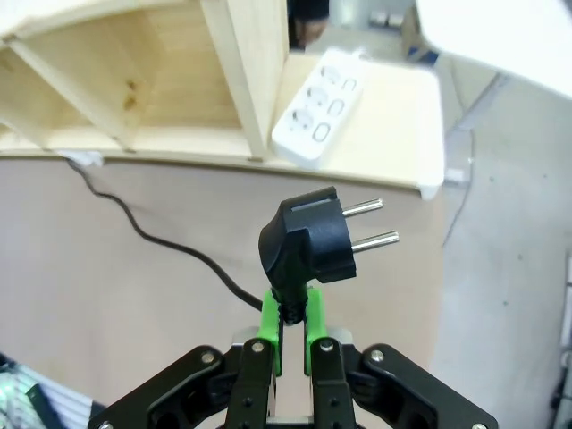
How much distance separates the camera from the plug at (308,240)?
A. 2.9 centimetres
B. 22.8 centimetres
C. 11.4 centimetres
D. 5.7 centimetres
C
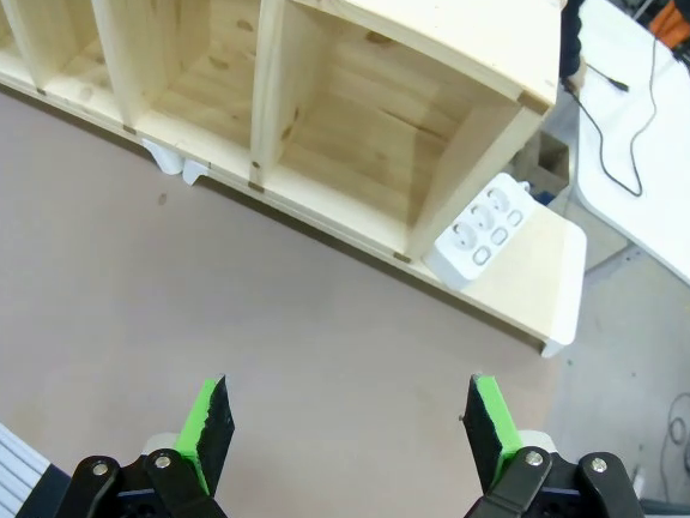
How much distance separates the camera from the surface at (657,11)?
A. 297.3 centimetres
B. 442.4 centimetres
A
